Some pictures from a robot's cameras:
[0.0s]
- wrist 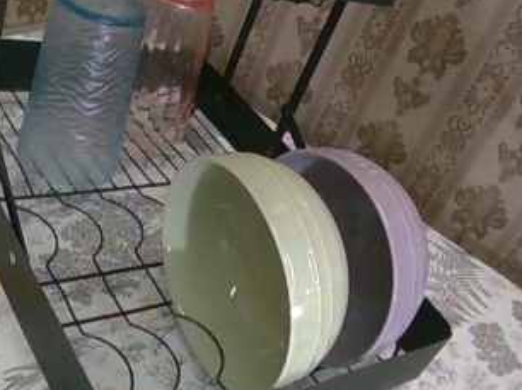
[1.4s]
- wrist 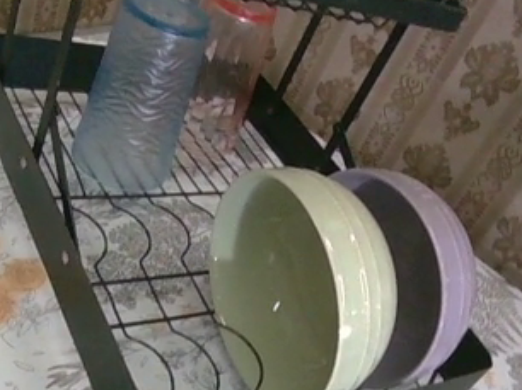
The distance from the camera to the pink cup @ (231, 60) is 59.5 centimeters.
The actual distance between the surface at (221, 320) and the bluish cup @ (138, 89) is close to 18.5 centimeters.
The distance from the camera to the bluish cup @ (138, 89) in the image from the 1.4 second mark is 51.1 centimeters.
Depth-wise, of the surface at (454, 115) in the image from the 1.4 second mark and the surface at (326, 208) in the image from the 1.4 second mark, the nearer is the surface at (326, 208) in the image from the 1.4 second mark.
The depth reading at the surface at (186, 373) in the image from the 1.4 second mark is 45.4 centimeters.
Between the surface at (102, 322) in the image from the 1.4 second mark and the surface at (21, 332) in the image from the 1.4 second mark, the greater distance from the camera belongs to the surface at (21, 332) in the image from the 1.4 second mark.
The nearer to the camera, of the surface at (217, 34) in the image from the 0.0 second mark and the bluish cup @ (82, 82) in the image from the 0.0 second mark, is the bluish cup @ (82, 82) in the image from the 0.0 second mark.
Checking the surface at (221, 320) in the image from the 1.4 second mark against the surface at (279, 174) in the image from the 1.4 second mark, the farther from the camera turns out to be the surface at (221, 320) in the image from the 1.4 second mark.
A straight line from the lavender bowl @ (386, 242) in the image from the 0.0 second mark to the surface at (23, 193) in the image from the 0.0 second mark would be 28.4 centimeters long.
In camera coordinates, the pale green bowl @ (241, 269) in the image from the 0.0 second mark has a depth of 44.1 centimeters.
